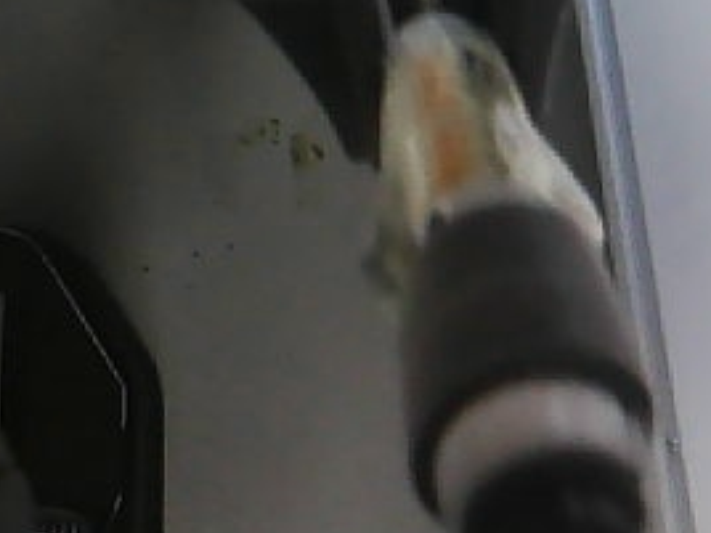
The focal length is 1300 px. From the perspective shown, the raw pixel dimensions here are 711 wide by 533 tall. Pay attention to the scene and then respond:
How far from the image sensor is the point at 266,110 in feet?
3.939

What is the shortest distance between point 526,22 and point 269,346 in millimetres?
992

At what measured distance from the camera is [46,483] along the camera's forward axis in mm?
959

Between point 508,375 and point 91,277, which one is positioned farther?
point 91,277

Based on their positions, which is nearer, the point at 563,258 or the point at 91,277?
the point at 563,258

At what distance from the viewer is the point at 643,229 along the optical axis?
455 millimetres

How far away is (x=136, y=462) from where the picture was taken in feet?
3.437

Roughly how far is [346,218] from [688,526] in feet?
2.518

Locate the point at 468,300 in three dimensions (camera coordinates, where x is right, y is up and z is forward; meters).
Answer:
(0.010, -0.003, 0.113)

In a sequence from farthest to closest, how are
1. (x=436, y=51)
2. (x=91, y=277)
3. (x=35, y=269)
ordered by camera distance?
(x=91, y=277)
(x=35, y=269)
(x=436, y=51)

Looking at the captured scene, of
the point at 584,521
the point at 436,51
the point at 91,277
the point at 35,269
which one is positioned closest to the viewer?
the point at 584,521

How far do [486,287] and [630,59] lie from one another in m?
0.369

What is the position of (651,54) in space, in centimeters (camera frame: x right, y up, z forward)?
(10.5, 7.5, 45.6)

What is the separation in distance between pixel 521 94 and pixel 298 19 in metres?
0.030

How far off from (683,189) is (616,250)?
3.6 cm

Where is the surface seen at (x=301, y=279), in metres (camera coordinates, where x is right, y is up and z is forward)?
(-0.048, -0.011, 1.162)

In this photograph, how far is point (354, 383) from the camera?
1137mm

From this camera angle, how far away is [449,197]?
0.134 meters

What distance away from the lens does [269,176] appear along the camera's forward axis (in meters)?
1.186

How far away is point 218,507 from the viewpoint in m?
1.105

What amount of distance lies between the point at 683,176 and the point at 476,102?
0.308 meters

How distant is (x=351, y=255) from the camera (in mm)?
1168

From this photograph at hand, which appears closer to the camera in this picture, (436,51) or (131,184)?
(436,51)
